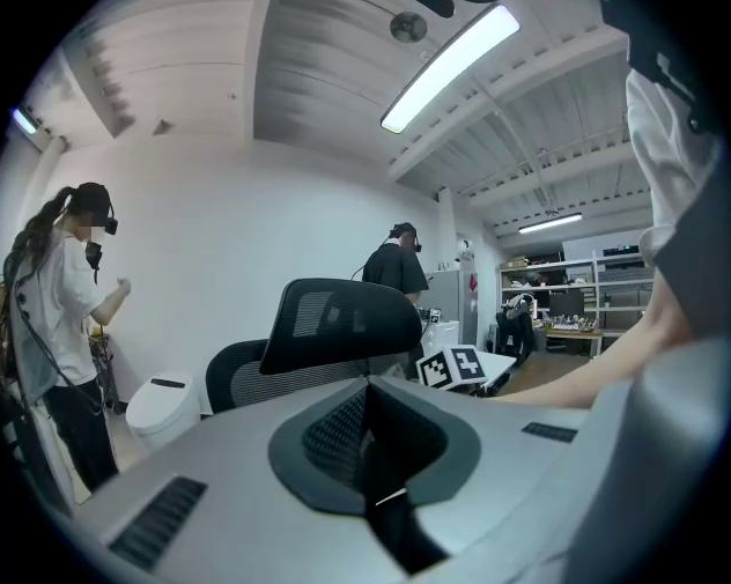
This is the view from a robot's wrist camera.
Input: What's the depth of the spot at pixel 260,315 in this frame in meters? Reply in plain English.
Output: 1.73 metres.
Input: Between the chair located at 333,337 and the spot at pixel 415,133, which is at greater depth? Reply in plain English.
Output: The spot at pixel 415,133 lies farther out.
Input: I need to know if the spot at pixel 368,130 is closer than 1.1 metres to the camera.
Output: nope
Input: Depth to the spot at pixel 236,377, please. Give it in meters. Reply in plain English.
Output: Maybe 0.36 metres.
